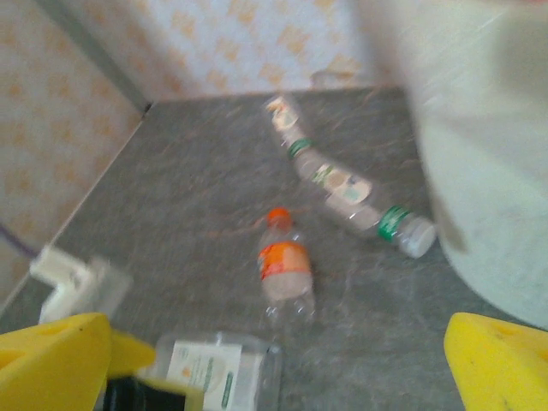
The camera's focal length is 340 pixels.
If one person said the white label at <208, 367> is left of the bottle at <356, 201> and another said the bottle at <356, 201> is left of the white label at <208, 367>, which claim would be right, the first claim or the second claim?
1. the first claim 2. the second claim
1

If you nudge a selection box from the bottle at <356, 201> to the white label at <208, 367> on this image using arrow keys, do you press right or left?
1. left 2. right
1

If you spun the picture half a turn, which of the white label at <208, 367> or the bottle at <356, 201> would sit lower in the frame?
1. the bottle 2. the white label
1

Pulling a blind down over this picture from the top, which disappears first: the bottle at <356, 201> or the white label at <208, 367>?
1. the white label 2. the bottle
2

